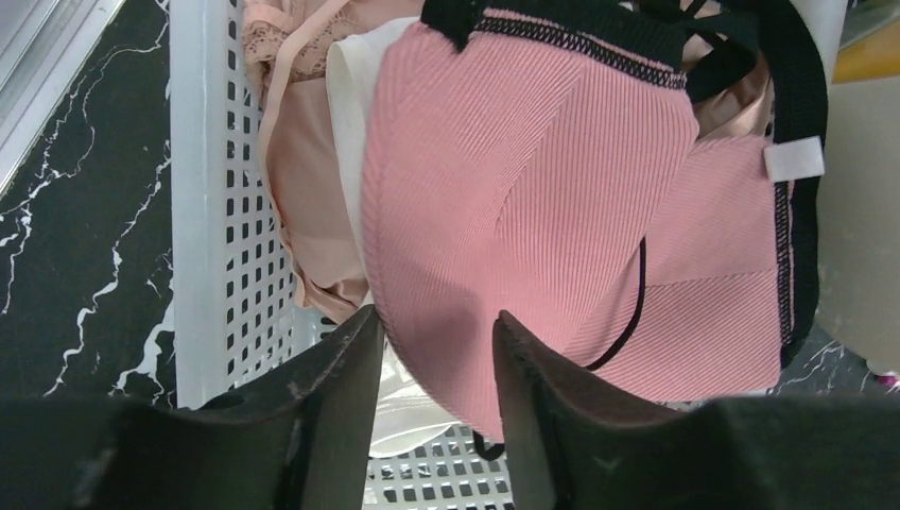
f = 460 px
can u tell if the black strap at 623,339 is left or right of gripper
Tell me briefly. Should be right.
Give me the side offset to the white basket at 242,326, measured from the fingertips. Use metres. A rough figure will do. Tell me briefly. For the white basket at 242,326: 0.08 m left.
